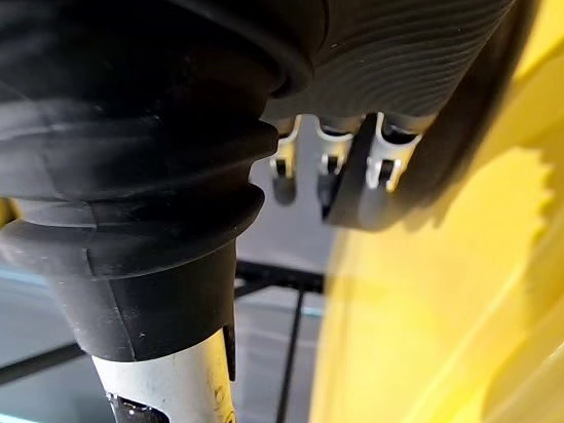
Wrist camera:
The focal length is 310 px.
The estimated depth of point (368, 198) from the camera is 176 millimeters.
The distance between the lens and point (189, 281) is 69 millimeters.
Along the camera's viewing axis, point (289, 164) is 152 millimeters out.
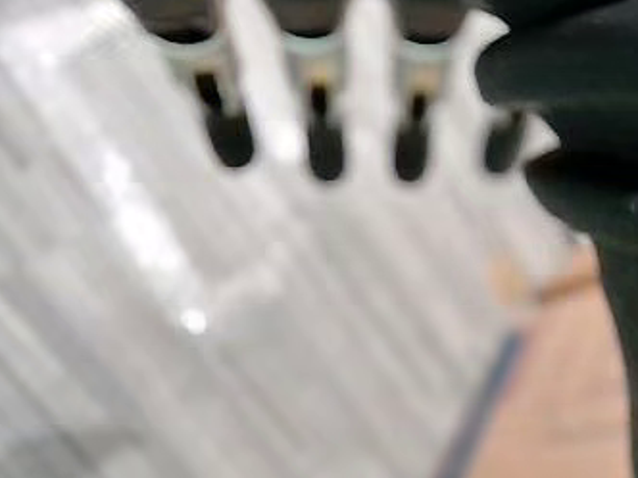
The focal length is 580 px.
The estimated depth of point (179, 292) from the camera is 640 millimeters.
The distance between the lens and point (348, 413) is 715 millimeters.
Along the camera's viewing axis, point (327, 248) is 807 millimeters out.
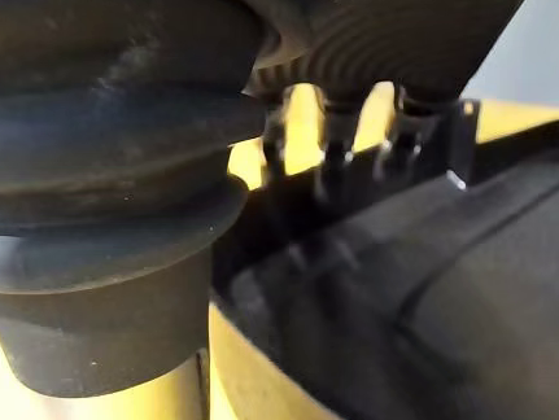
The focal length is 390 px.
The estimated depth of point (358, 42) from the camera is 81 millimeters.
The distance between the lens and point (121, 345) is 60 millimeters.
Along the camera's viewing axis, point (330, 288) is 163 millimeters out.
